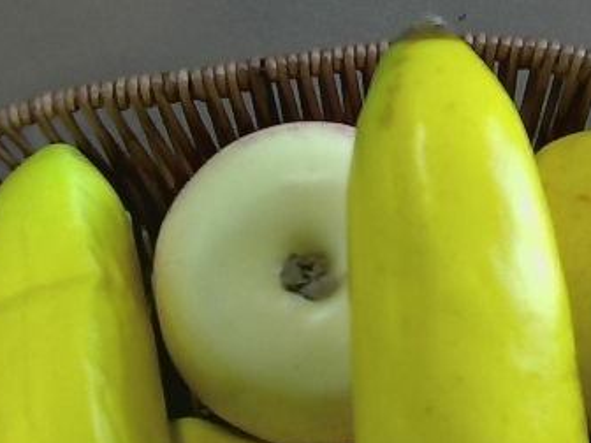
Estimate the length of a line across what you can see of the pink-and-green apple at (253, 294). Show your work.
True size ~ 7.0 cm
Endpoints: (253, 132), (253, 435)
Size in pixels = 435 - 132 = 303 px
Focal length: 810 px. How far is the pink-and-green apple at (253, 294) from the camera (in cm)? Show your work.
Distance from the camera = focal length * true size / size in pixels = 810 * 7.0 / 303 = 18.7 cm
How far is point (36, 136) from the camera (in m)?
0.23
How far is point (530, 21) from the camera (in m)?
0.27
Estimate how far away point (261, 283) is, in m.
0.18
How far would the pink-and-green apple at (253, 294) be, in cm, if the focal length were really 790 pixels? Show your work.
Distance from the camera = focal length * true size / size in pixels = 790 * 7.0 / 303 = 18.3 cm
